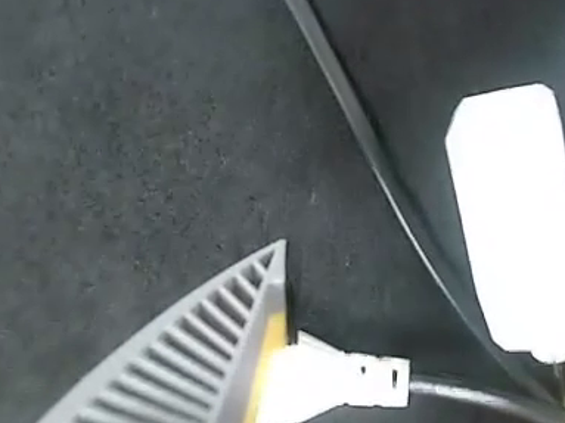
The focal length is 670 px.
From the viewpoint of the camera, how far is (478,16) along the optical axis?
0.482ft

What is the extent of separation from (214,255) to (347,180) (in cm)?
3.6

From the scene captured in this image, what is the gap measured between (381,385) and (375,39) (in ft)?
0.259

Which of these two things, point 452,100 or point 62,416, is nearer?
point 62,416

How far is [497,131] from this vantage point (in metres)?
0.126

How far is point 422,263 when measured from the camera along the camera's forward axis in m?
0.159

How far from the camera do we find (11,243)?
164mm

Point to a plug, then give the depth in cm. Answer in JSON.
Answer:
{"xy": [332, 379], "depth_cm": 15.3}

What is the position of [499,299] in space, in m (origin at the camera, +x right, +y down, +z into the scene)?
(0.044, 0.018, 0.134)

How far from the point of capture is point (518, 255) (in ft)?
0.425

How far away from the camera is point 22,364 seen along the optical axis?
0.557 feet

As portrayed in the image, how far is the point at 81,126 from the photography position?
15.8 cm

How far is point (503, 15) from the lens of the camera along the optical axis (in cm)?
14.6

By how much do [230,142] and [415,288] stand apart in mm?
56

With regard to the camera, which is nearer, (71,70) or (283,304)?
(283,304)

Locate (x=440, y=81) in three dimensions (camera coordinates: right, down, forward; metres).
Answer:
(0.036, -0.030, 0.150)

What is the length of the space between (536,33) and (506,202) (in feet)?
0.149

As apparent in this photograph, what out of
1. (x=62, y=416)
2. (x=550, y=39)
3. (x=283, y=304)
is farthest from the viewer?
(x=550, y=39)
